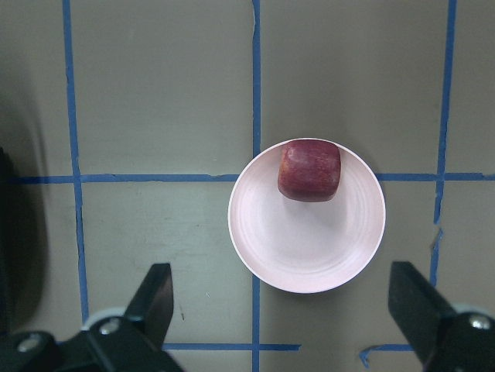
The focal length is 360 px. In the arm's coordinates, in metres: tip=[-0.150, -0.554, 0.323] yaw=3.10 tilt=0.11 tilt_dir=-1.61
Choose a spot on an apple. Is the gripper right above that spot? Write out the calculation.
Apple: at (310, 163)
Spot straight below the gripper: (268, 191)
Gap right in the image ≈ 0.043 m
Gap up in the image ≈ 0.038 m
Image right, in the arm's axes = (cos(yaw), sin(yaw)) = (cos(3.10), sin(3.10)) = (-0.999, 0.042)
Image up, in the arm's axes = (-sin(yaw), cos(yaw)) = (-0.042, -0.999)
Move = gap right * image right + gap up * image up = 0.043 * (-0.999, 0.042) + 0.038 * (-0.042, -0.999) = (-0.045, -0.036) m
Goal = tip + move = (-0.150, -0.554) + (-0.045, -0.036) = (-0.195, -0.590) m
Length of the move = sqrt((-0.045)^2 + (-0.036)^2) = 0.058 m
Lined up (within 0.02 m)? 0.058 >= 0.02, so no
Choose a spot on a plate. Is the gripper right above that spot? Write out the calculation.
Plate: at (303, 247)
Spot straight below the gripper: (268, 191)
Gap right in the image ≈ 0.045 m
Gap up in the image ≈ -0.075 m
Image right, in the arm's axes = (cos(yaw), sin(yaw)) = (cos(3.10), sin(3.10)) = (-0.999, 0.042)
Image up, in the arm's axes = (-sin(yaw), cos(yaw)) = (-0.042, -0.999)
Move = gap right * image right + gap up * image up = 0.045 * (-0.999, 0.042) + (-0.075) * (-0.042, -0.999) = (-0.042, 0.077) m
Goal = tip + move = (-0.150, -0.554) + (-0.042, 0.077) = (-0.192, -0.477) m
Length of the move = sqrt((-0.042)^2 + 0.077^2) = 0.088 m
Lined up (within 0.02 m)? 0.088 >= 0.02, so no
